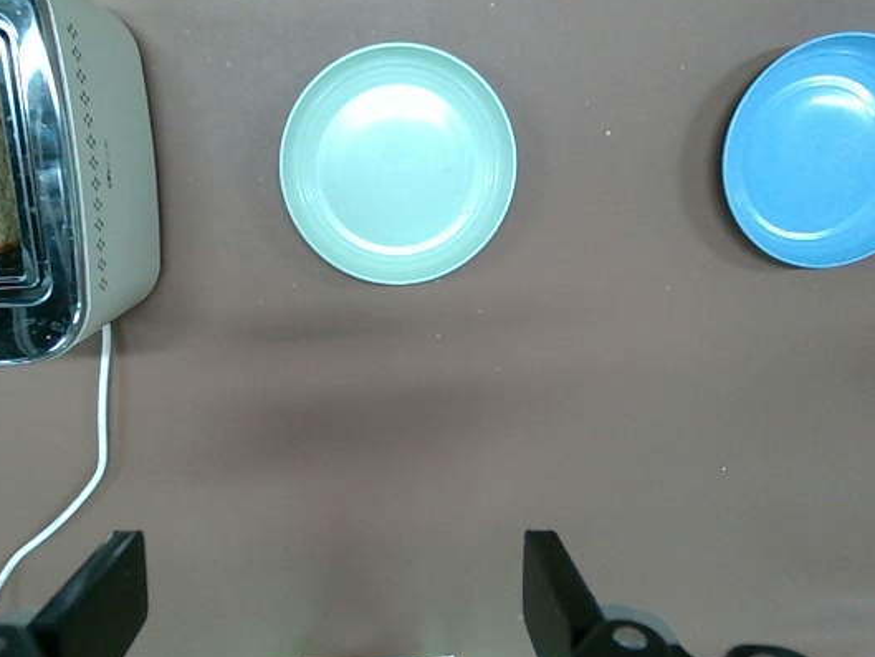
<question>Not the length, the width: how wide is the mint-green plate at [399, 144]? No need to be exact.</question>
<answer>roughly 199 millimeters</answer>
